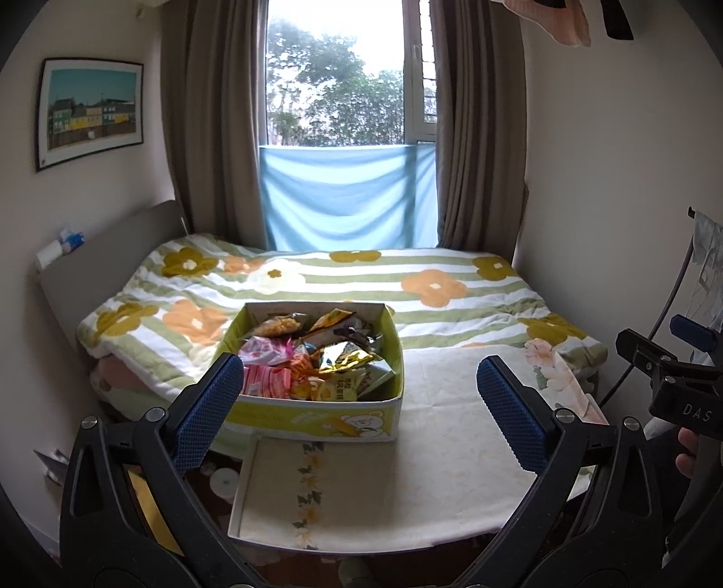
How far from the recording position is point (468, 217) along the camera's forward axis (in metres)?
1.530

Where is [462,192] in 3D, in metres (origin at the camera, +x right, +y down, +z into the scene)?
(0.566, -0.472, 1.437)

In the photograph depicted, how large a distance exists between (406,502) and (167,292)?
1.179 m

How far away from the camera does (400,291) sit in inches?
47.23

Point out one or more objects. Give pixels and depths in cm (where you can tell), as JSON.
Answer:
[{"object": "striped flower quilt", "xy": [407, 281], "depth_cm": 126.8}, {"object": "yellow-green cardboard box", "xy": [316, 419], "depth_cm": 36.6}, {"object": "headboard", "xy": [104, 258]}, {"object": "flower strip", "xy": [316, 489], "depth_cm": 33.5}]

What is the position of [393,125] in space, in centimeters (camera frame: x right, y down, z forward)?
(19.9, -94.4, 155.4)

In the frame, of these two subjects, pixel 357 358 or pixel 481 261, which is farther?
pixel 481 261

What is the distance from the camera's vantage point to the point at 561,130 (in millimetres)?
931

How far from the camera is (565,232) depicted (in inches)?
39.87

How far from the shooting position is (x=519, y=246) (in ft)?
4.729

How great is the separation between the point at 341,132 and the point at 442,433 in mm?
1657

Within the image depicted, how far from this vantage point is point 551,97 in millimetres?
935

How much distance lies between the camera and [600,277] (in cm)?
78.7

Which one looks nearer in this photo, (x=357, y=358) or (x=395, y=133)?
(x=357, y=358)

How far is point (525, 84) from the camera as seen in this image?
3.629 feet

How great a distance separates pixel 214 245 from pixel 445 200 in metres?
1.349

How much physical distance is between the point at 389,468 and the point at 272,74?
204.5cm

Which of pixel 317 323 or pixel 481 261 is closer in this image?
pixel 317 323
